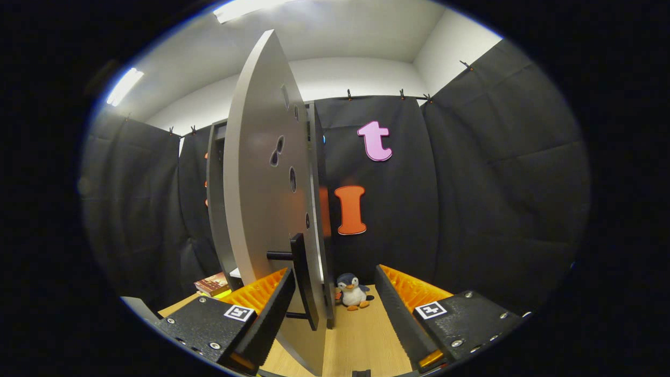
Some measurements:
Q1. Are the camera and the small penguin plush at [353, 292] separated by more than 13 inches? (Y/N)
A1. Y

Q2. Are the camera and the spot at pixel [208, 294] separated by more than 10 inches? (Y/N)
A2. Y

Q3. Are the camera and the spot at pixel [486, 188] separated by more than 10 inches? (Y/N)
A3. Y

Q4. Are the camera and the spot at pixel [220, 184] separated by more than 10 inches? (Y/N)
A4. Y

Q5. Are the camera and the spot at pixel [253, 167] separated by more than 3 inches? (Y/N)
A5. Y

Q6. Are the camera and the spot at pixel [392, 151] separated by more than 29 inches? (Y/N)
A6. Y

